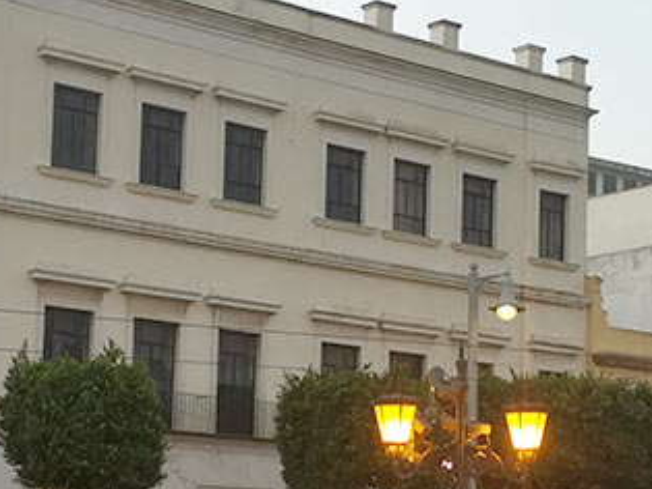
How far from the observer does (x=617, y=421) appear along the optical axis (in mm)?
34257

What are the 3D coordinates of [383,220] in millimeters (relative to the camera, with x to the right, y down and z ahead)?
(1291, -531, 40292)

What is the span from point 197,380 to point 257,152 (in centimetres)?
536

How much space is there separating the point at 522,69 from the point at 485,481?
1282cm

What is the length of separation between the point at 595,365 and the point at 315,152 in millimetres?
9752

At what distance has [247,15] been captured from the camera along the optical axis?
1506 inches

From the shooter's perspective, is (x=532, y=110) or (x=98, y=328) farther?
(x=532, y=110)

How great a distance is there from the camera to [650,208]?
5788cm

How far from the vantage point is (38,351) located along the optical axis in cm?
3387

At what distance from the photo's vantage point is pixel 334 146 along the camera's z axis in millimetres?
39727

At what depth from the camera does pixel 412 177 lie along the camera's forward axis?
136ft

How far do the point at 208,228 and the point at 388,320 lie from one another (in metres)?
5.11

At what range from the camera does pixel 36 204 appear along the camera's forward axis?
112 feet

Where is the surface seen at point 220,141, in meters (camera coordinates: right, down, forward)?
(-2.23, -2.16, 37.57)

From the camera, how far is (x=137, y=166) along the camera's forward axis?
35992 millimetres

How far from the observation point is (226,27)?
1493 inches

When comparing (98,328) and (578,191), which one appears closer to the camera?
(98,328)

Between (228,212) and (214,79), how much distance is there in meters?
2.82

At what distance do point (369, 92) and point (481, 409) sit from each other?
917cm

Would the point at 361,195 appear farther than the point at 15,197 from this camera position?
Yes

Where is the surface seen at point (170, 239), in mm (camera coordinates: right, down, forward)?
(-3161, -110, 36178)
